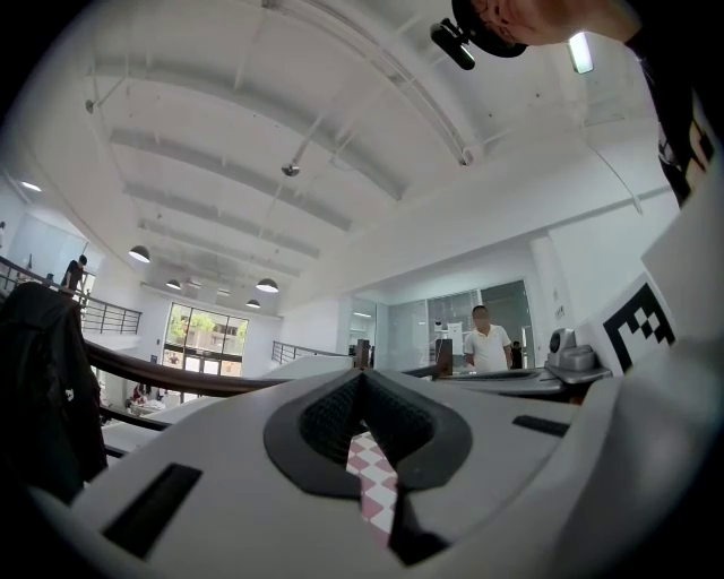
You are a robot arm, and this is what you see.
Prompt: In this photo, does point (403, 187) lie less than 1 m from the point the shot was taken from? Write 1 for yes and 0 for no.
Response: 0

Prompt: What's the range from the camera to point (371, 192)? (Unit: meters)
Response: 2.87

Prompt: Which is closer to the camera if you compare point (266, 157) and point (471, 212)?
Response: point (471, 212)

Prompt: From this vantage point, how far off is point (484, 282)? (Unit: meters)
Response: 2.92

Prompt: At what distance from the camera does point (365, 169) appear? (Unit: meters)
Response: 2.25

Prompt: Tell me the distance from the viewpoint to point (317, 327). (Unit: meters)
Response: 4.38

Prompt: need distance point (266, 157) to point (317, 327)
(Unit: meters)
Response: 3.90

